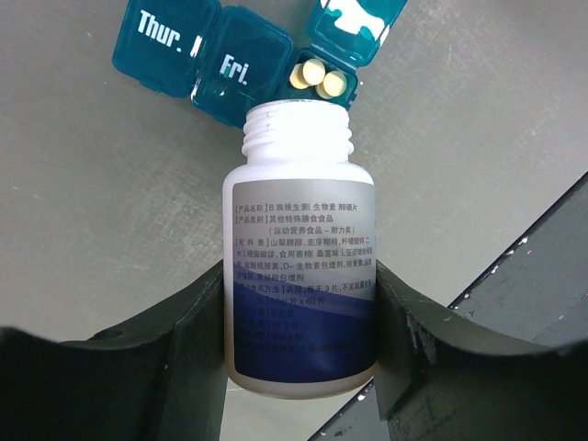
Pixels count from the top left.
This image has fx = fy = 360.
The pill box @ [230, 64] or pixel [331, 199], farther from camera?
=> The pill box @ [230, 64], by depth.
